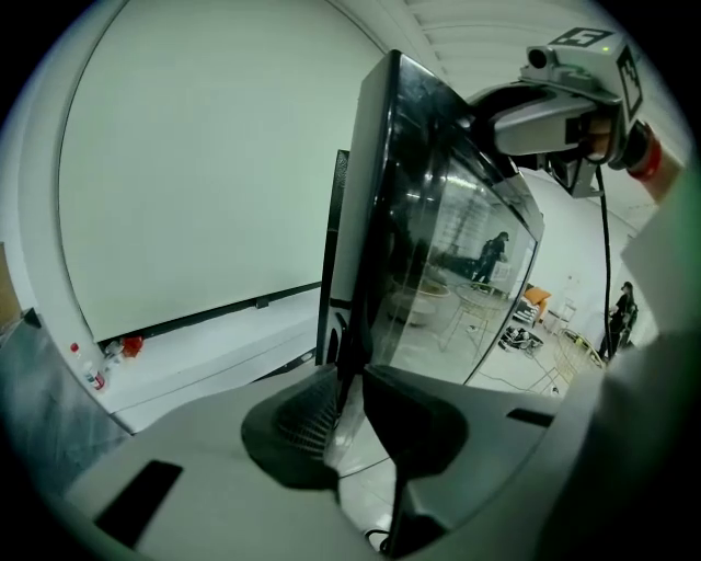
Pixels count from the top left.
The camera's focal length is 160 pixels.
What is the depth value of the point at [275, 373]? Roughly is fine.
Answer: 89cm.
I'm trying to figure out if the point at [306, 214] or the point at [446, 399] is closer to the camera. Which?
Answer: The point at [446, 399].
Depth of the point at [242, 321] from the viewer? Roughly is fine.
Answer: 81cm.
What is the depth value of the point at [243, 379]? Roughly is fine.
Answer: 73cm.
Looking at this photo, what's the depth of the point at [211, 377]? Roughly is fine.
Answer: 58cm.
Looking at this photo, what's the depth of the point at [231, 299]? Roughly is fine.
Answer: 74cm.
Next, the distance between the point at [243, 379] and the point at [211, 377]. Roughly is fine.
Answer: 18cm.
